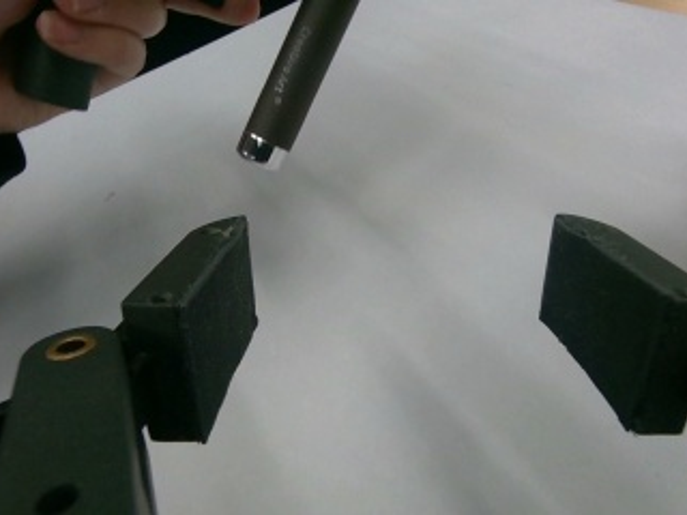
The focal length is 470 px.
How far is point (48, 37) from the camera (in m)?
0.161
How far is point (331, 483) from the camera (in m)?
0.159
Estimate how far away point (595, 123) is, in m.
0.255
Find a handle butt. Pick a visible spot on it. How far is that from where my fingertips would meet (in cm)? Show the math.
Where the fingertips would meet: at (403, 284), depth ≈ 11.2 cm
Handle butt: at (52, 76), depth ≈ 16.9 cm
Forward = object depth − fingertip depth = 16.9 − 11.2 = 5.7 cm
Right of the fingertips ≈ -12.4 cm
Down from the fingertips ≈ -7.3 cm
Total distance = √(forward² + right² + down²) = √(5.7² + (-12.4)² + (-7.3)²) = 15.5 cm
